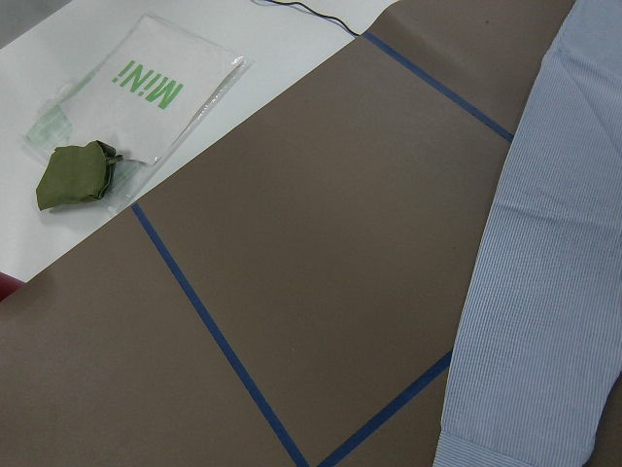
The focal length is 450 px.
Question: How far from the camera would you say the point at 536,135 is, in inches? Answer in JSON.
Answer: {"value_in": 20.4}

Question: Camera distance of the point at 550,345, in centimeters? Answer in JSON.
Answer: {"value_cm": 42.2}

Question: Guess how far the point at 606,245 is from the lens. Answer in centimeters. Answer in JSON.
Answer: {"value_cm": 45.2}

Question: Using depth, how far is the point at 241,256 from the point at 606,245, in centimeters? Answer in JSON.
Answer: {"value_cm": 38.8}

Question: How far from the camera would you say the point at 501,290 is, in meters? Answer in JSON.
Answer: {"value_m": 0.453}

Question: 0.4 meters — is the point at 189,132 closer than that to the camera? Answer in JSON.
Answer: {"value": false}

